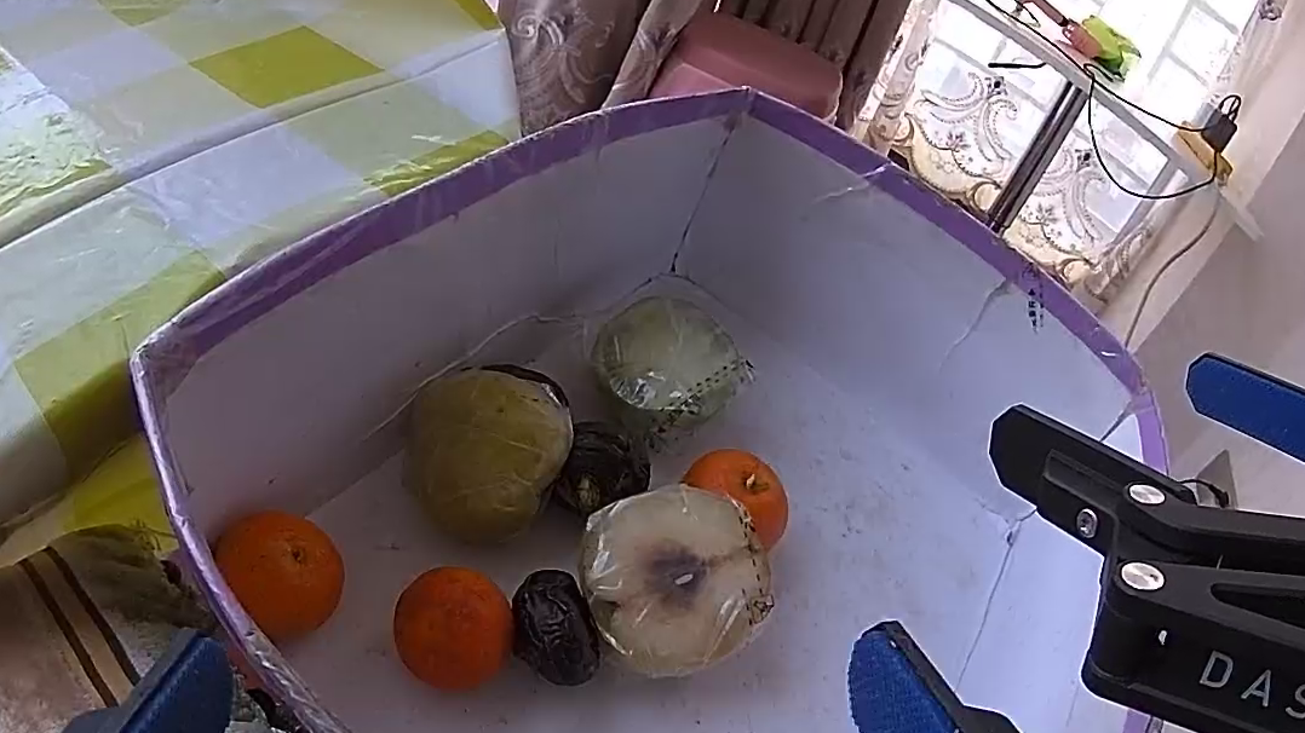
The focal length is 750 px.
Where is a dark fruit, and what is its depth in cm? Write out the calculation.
Location: (553, 636)
Endpoints: (556, 570), (556, 684)
Span in pixels = 684 − 570 = 114 px
Physical span ≈ 3.6 cm
Depth = focal length × physical span / span in pixels = 750 × 3.6 / 114 = 23.7 cm
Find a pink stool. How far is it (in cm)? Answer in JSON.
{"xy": [722, 52], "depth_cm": 101.3}
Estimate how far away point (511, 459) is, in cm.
24.7
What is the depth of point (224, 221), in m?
0.185
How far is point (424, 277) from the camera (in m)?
0.230
